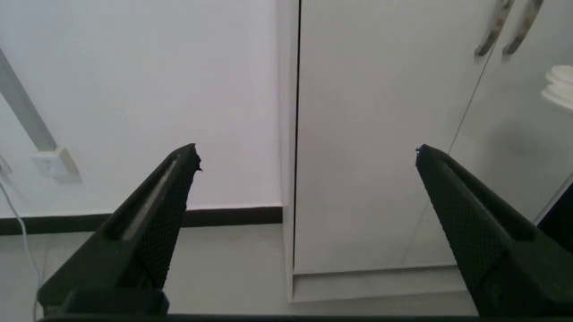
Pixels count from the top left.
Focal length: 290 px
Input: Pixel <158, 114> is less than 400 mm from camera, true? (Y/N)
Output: N.
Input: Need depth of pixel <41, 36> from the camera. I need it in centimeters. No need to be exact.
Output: 49 cm.
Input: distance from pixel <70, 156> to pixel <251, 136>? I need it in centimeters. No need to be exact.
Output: 39 cm.
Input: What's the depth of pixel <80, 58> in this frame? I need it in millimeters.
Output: 513 mm.
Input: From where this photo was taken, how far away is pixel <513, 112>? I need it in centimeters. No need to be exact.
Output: 36 cm.
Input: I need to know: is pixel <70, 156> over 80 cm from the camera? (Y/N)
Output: N.
